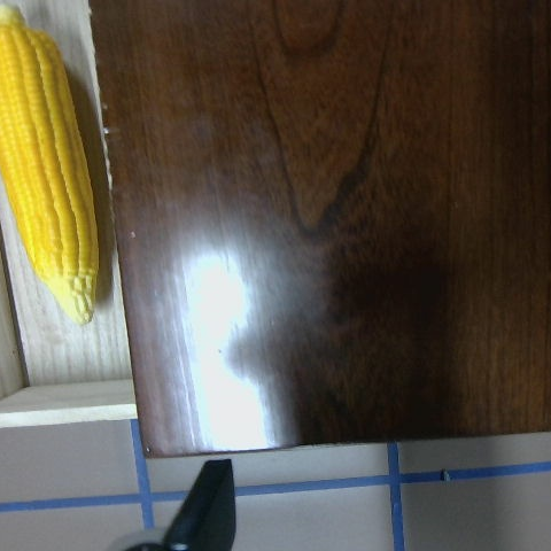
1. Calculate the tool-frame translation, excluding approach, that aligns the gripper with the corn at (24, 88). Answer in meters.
0.229 to the left, 0.160 up
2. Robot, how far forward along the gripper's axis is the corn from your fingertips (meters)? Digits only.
0.207
